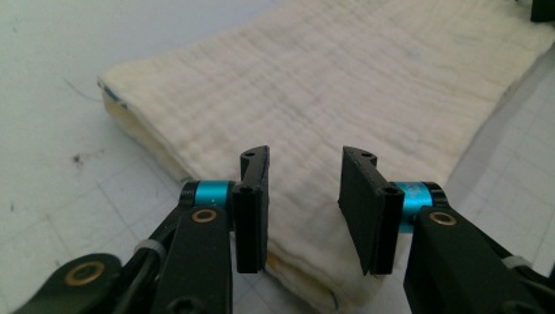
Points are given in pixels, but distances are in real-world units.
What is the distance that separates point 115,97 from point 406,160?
128 mm

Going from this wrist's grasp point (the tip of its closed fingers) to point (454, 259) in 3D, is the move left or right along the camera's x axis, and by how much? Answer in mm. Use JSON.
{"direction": "right", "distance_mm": 25}

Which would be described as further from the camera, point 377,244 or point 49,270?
point 49,270

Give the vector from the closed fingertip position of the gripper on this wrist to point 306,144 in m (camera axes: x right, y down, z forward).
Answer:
(0.004, -0.013, 0.020)

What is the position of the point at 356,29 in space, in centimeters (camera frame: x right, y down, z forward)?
(5.2, -8.5, 18.7)

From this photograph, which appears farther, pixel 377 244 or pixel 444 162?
pixel 444 162

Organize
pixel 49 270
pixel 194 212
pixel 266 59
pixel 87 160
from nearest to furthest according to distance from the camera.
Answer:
pixel 194 212 < pixel 49 270 < pixel 87 160 < pixel 266 59

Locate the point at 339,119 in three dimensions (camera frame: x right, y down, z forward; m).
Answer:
(0.032, -0.019, 0.147)

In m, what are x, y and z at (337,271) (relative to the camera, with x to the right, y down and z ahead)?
(0.018, 0.034, 0.084)

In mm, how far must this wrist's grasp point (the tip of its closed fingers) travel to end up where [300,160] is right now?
6

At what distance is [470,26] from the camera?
0.670 ft

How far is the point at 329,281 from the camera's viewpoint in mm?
86

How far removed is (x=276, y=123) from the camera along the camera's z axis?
13.8cm

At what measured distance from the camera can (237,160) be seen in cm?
10.4

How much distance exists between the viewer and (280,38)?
16.9 centimetres

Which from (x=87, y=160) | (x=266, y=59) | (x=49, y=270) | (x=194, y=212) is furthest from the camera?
(x=266, y=59)

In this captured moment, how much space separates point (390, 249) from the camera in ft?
0.24

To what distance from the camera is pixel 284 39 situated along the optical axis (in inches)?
6.67

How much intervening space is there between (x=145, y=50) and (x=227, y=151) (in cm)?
10.5

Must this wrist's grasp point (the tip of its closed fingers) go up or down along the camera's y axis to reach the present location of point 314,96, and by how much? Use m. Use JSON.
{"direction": "up", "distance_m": 0.040}

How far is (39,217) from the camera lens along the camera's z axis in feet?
0.35

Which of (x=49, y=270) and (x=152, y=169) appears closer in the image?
(x=49, y=270)

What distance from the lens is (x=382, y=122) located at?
0.484ft

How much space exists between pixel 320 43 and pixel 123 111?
4.63 inches

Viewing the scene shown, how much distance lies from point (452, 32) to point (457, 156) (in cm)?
11.7

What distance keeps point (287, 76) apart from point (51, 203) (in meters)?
0.12

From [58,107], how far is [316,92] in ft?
0.43
